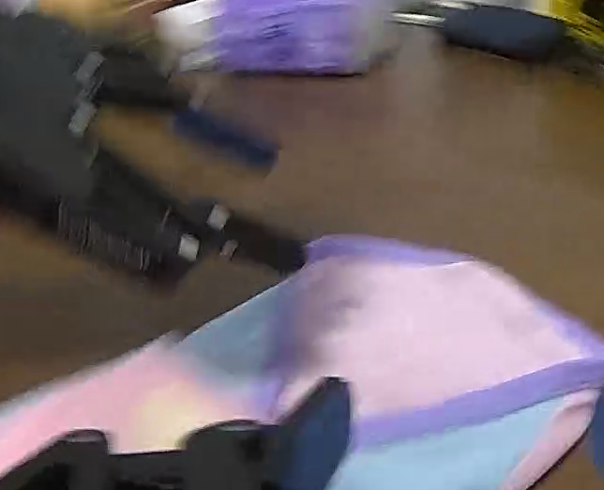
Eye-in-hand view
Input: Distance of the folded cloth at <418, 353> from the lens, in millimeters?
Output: That's 283 mm.
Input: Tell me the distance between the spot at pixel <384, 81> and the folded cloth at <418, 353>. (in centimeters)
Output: The distance is about 34.2 cm.
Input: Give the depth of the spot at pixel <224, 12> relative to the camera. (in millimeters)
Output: Maybe 609 mm.
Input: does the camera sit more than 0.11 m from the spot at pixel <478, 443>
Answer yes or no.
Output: Yes.
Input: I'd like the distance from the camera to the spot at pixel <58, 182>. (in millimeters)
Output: The spot at pixel <58, 182> sits about 209 mm away.
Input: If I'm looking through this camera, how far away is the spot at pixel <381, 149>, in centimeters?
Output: Roughly 46.5 cm from the viewpoint.
